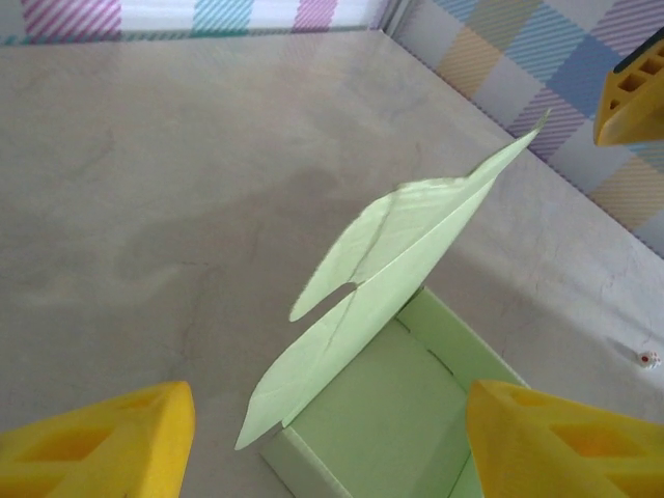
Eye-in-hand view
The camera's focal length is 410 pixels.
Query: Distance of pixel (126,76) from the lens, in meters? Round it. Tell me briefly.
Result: Depth: 0.37 m.
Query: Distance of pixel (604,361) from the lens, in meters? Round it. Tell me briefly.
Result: Depth: 0.39 m.
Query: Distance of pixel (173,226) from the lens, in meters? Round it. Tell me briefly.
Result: Depth: 0.29 m.
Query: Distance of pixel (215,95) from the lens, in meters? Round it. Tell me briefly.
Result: Depth: 0.41 m.
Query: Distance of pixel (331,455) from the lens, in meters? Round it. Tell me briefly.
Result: Depth: 0.23 m.
